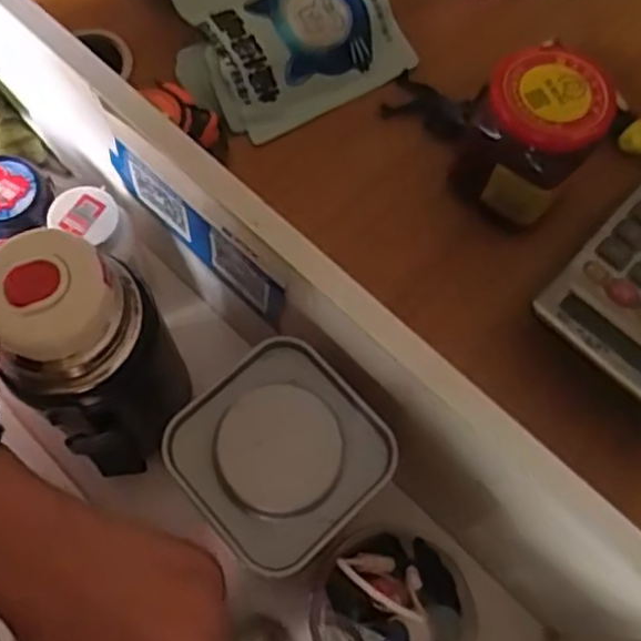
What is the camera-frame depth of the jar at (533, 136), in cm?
46.1
